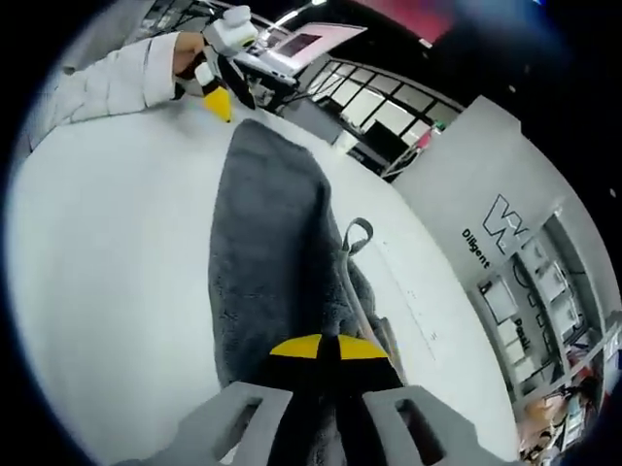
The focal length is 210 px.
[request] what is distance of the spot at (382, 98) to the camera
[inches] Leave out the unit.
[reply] 140.5
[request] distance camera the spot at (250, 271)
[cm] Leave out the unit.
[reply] 15.7
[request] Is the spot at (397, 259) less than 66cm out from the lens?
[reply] yes
